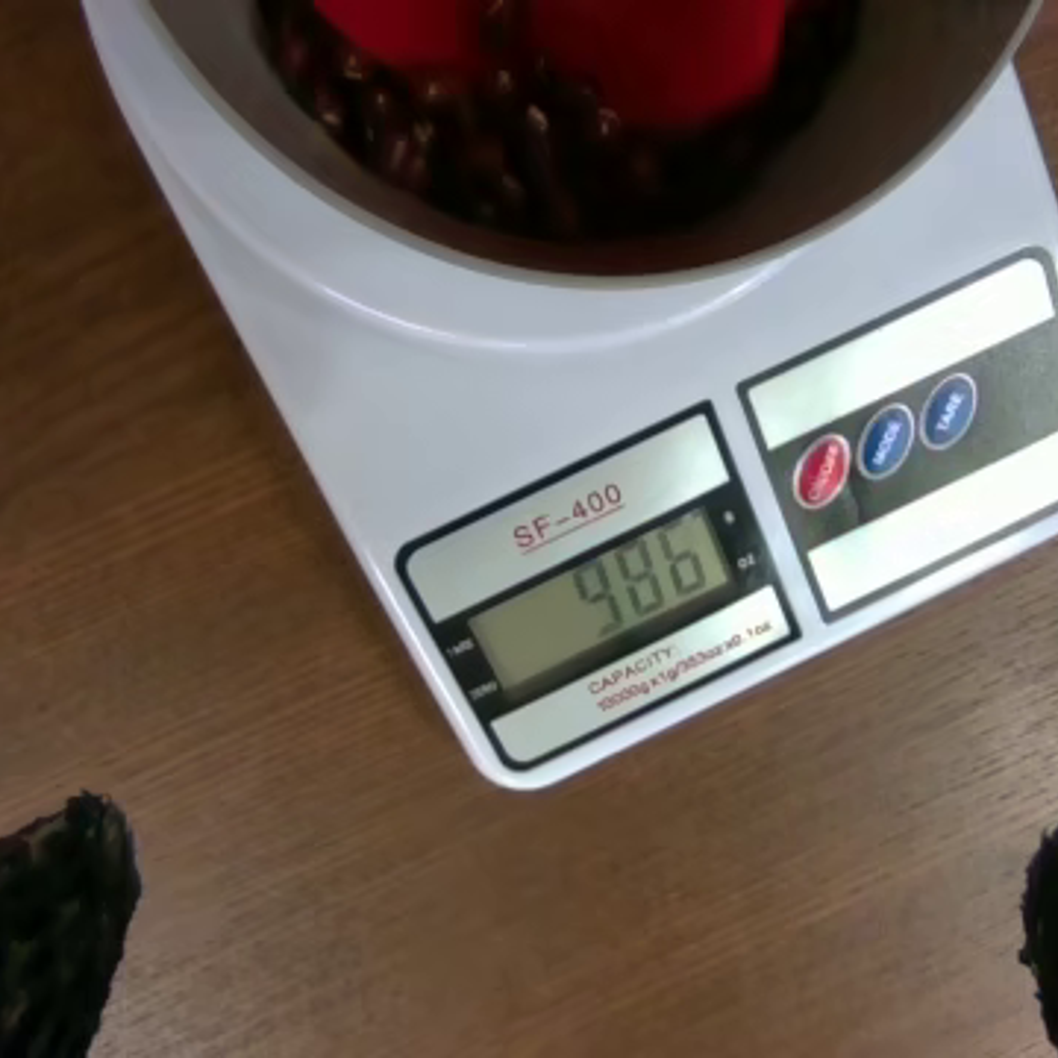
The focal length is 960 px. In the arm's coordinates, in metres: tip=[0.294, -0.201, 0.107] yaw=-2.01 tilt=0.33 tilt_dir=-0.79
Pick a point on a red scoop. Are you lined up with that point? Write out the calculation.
Red scoop: pixel (677, 57)
Where the gripper would land: (535, 628)
Gap right in the image: about 0.020 m
Gap up in the image: about 0.100 m
Image right, in the arm's axes = (cos(yaw), sin(yaw)) = (cos(-2.01), sin(-2.01)) = (-0.425, -0.905)
Image up, in the arm's axes = (-sin(yaw), cos(yaw)) = (0.905, -0.425)
Move = gap right * image right + gap up * image up = 0.020 * (-0.425, -0.905) + 0.100 * (0.905, -0.425) = (0.082, -0.061) m
Goal = tip + move = (0.294, -0.201) + (0.082, -0.061) = (0.376, -0.262) m
Length of the move = sqrt(0.082^2 + (-0.061)^2) = 0.102 m
Lined up (within 0.02 m)? 0.102 >= 0.02, so no
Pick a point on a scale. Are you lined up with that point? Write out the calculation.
Scale: pixel (659, 480)
Where the gripper would land: (535, 628)
Gap right in the image: about 0.024 m
Gap up in the image: about 0.030 m
Image right, in the arm's axes = (cos(yaw), sin(yaw)) = (cos(-2.01), sin(-2.01)) = (-0.425, -0.905)
Image up, in the arm's axes = (-sin(yaw), cos(yaw)) = (0.905, -0.425)
Move = gap right * image right + gap up * image up = 0.024 * (-0.425, -0.905) + 0.030 * (0.905, -0.425) = (0.017, -0.034) m
Goal = tip + move = (0.294, -0.201) + (0.017, -0.034) = (0.311, -0.235) m
Length of the move = sqrt(0.017^2 + (-0.034)^2) = 0.038 m
Lined up (within 0.02 m)? 0.038 >= 0.02, so no
